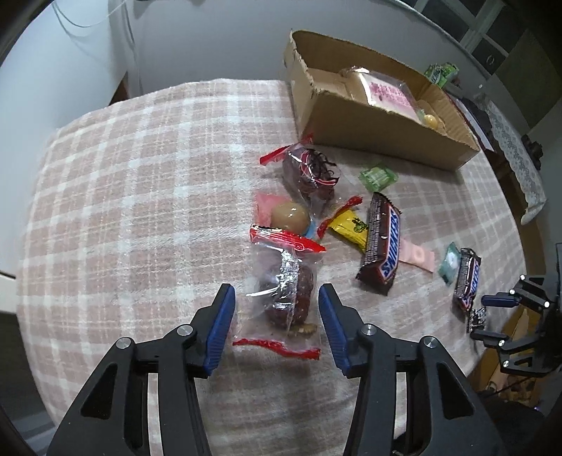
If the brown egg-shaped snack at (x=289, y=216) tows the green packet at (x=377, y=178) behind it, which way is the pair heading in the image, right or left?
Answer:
left
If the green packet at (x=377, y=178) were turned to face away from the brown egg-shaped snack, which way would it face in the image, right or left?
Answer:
right
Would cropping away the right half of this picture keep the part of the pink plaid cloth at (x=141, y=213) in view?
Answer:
yes
